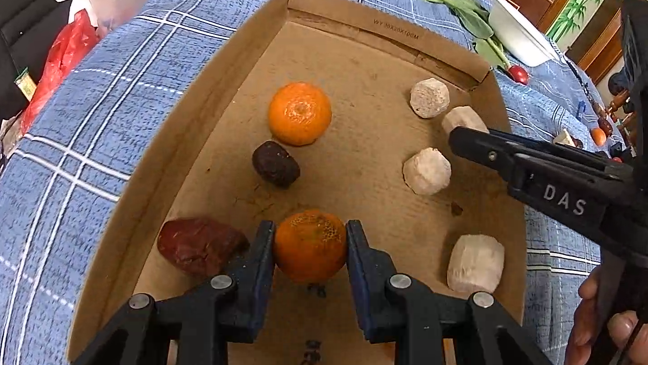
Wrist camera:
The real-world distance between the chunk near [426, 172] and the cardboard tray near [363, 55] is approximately 5 inches.
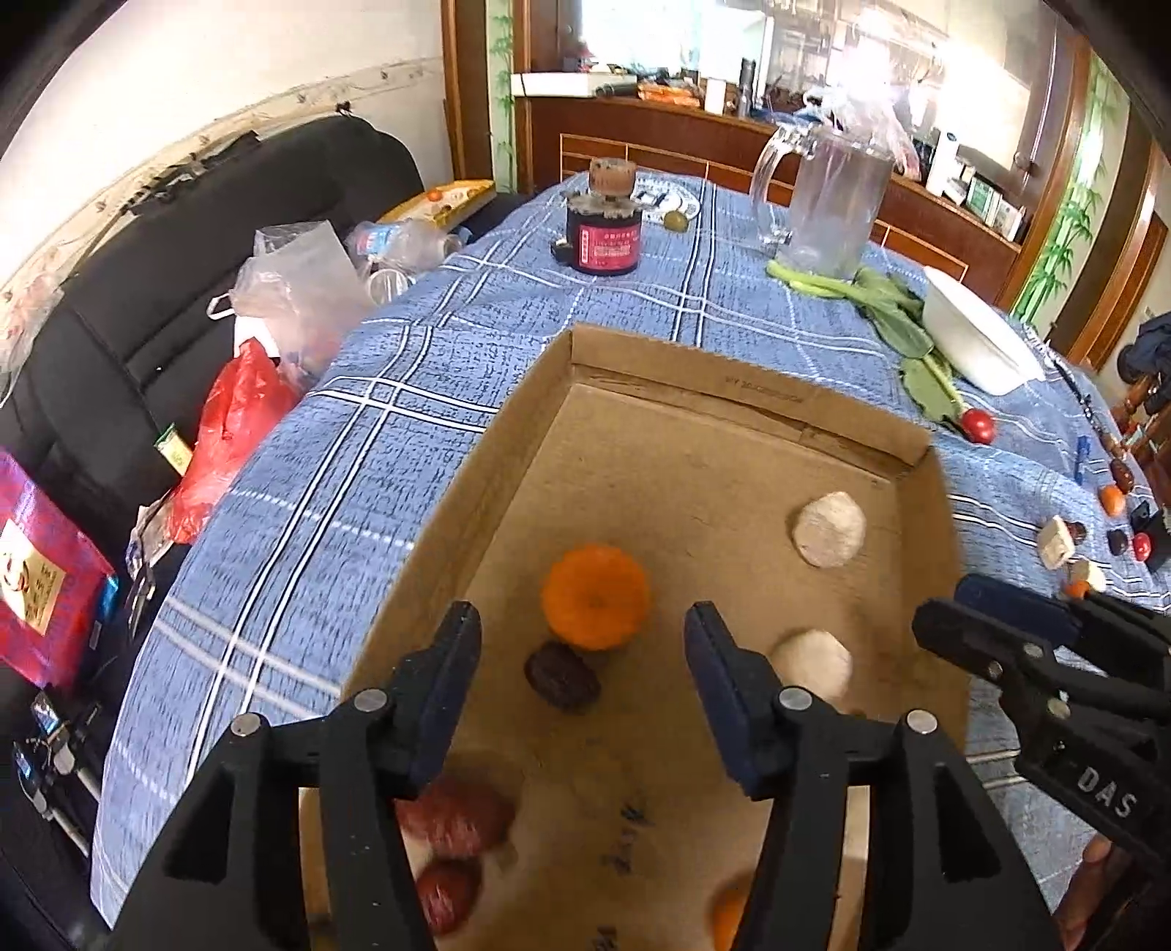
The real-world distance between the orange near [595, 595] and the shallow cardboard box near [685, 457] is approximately 4 inches.
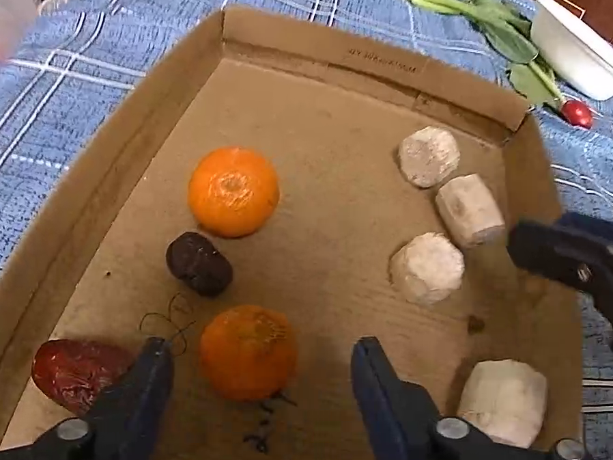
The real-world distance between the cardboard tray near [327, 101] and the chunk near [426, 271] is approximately 5 inches.
